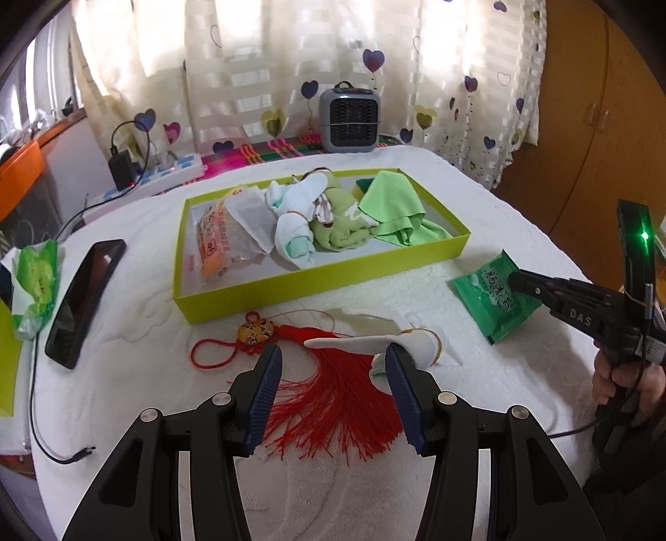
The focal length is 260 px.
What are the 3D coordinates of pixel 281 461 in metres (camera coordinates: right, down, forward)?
(-0.032, 0.111, 0.128)

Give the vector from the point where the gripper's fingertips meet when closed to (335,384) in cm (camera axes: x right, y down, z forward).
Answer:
(0.3, 3.4, 3.5)

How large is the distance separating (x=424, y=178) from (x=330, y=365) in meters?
0.352

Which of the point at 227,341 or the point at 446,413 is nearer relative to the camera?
the point at 446,413

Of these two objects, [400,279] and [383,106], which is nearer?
[400,279]

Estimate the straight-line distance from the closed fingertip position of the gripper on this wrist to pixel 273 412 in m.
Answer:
0.067

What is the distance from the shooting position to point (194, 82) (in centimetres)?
30.8

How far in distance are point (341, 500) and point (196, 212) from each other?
303 millimetres

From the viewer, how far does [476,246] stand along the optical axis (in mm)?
276

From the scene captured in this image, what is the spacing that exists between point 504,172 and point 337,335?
1066 mm

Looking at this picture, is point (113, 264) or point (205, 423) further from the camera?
point (113, 264)

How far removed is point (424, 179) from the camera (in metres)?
0.384

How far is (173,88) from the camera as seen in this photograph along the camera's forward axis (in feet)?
1.013

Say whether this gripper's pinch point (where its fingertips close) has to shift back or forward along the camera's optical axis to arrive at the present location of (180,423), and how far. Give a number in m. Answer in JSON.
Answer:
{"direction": "back", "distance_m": 0.065}

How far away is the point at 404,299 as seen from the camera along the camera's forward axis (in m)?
0.219

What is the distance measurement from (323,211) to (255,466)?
20.9 centimetres

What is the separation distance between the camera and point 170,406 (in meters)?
0.141

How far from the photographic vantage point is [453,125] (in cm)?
69.0

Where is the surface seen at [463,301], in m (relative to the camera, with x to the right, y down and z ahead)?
(0.123, 0.018, 0.219)

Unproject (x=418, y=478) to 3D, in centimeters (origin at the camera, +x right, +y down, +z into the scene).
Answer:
(5.5, 12.5, 12.2)

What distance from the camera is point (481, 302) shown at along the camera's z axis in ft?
0.680

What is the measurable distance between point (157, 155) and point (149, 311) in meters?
0.376

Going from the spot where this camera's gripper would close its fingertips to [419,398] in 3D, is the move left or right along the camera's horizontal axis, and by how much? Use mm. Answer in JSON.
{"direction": "right", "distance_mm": 30}

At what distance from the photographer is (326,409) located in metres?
0.154

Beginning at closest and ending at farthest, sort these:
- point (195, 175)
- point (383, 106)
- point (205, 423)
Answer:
1. point (205, 423)
2. point (195, 175)
3. point (383, 106)

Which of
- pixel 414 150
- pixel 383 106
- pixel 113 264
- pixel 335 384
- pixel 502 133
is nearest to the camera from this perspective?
pixel 335 384

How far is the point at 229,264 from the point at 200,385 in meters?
0.100
